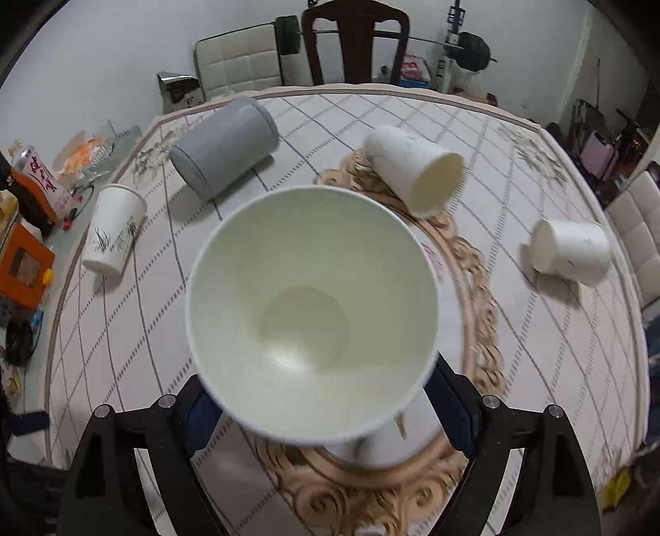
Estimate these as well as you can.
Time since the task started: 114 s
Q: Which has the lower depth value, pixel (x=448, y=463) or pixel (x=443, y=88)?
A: Pixel (x=448, y=463) is closer to the camera.
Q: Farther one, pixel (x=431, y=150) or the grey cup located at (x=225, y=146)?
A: The more distant is the grey cup located at (x=225, y=146).
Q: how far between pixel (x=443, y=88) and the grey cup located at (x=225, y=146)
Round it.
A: Straight line: 204 cm.
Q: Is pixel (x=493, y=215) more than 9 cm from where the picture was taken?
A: yes
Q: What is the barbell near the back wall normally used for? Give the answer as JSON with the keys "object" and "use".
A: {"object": "barbell", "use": "lifting weights for exercise"}
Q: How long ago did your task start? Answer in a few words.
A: 114 seconds ago
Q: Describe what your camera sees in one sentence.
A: A black two-fingered gripper is around a large white cup or bowl above a round table with a diamond-patterned top, where several other cups stand or lie, with chairs and a barbell in the background.
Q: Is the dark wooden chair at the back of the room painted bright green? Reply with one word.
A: No
